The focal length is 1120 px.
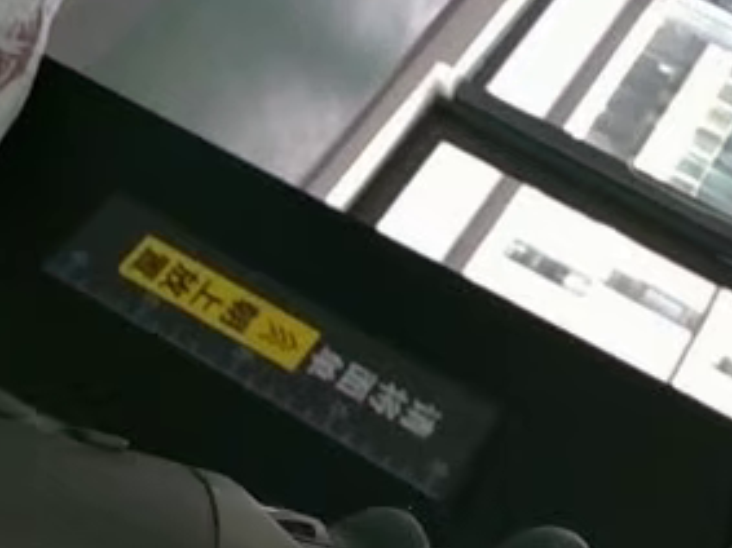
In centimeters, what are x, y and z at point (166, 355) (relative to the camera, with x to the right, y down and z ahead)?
(-8.2, 3.5, 49.3)

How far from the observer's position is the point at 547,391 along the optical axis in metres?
0.476

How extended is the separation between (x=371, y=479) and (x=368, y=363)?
0.172 feet

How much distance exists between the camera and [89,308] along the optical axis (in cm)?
50.6

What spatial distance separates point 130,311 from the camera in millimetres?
504

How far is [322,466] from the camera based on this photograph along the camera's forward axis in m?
0.465

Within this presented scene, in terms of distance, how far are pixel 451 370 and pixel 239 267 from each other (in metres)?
0.107

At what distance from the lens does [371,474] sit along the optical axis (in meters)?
0.462

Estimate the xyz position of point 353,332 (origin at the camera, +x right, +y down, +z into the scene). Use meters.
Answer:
(-0.004, 0.026, 0.495)

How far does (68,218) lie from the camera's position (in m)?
0.530

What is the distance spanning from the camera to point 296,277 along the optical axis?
0.510 metres

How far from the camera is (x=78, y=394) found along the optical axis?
19.15 inches

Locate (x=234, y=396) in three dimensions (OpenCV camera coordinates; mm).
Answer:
(-53, 52, 482)

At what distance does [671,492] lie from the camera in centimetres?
45.2
